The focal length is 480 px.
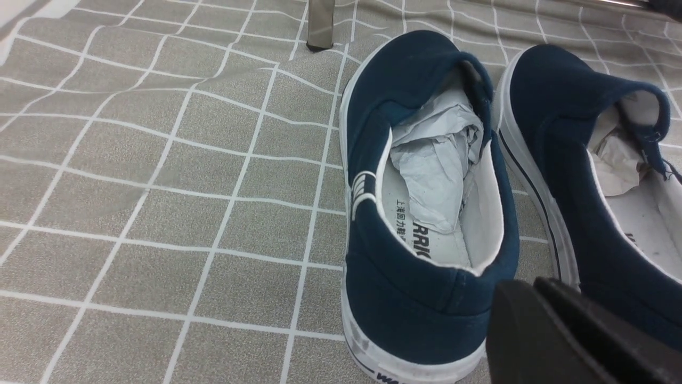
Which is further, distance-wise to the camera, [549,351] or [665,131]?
[665,131]

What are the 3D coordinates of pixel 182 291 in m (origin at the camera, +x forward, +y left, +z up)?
(0.234, 0.078, -0.045)

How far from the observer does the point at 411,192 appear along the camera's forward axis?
0.261 meters

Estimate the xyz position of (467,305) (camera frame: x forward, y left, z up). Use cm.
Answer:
(16.7, -4.3, -3.7)

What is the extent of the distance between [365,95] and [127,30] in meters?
0.227

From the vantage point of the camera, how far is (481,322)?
0.175 meters

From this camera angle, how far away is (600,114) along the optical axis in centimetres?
25.5

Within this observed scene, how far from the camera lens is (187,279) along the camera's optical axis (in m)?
0.239

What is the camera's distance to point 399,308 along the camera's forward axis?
0.592 feet

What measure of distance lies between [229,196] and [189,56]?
0.507 ft

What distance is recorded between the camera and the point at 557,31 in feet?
1.584

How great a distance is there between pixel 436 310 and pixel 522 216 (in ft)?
0.491

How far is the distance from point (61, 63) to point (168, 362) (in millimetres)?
257

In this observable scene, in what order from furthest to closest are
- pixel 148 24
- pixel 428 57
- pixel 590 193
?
pixel 148 24 > pixel 428 57 > pixel 590 193

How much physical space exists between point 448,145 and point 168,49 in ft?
0.796

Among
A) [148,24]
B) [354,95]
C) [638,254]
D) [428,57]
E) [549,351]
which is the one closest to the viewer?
[549,351]

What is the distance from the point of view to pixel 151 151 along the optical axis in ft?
0.967

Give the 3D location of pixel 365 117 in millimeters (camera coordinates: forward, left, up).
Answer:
(265, -12, 45)

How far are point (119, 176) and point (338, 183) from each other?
0.128 metres

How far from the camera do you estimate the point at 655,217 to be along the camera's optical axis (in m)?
0.265

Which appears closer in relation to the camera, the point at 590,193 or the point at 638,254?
the point at 638,254

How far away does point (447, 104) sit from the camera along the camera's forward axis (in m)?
0.264
